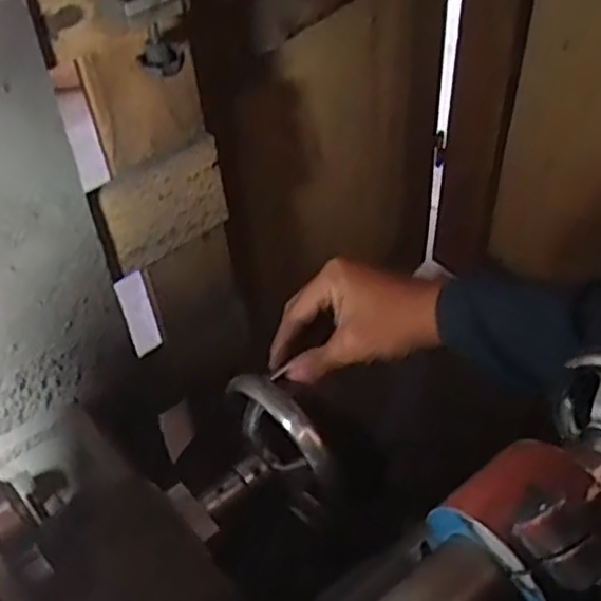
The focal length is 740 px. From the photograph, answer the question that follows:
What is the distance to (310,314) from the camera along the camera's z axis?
1.827 ft

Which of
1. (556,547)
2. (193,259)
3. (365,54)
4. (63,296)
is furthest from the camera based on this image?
(365,54)

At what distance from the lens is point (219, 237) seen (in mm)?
808

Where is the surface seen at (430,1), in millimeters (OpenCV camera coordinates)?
(192, -441, 1122)

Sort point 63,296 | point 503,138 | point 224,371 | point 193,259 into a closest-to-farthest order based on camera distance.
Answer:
point 63,296, point 193,259, point 224,371, point 503,138

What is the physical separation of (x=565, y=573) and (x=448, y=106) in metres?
1.098

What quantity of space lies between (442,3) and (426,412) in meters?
0.671

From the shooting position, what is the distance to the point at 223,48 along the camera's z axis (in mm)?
929

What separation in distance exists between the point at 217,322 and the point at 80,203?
11.21 inches

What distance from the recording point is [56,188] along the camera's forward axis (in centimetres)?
61.0

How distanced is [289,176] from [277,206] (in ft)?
0.178

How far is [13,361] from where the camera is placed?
677 mm

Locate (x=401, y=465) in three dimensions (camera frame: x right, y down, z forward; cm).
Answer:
(12.3, 20.1, 89.1)

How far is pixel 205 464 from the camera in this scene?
36.87 inches

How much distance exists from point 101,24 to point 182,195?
184 millimetres

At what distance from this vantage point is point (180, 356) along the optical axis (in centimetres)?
88.9

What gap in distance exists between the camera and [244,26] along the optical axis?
3.092 ft

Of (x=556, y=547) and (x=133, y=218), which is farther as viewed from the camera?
(x=133, y=218)

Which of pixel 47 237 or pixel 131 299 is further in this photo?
pixel 131 299

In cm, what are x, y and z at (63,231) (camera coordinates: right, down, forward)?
(-20.2, -5.8, 63.6)

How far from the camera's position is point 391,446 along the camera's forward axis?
876mm

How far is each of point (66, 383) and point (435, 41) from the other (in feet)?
2.701

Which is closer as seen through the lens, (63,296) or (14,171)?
(14,171)
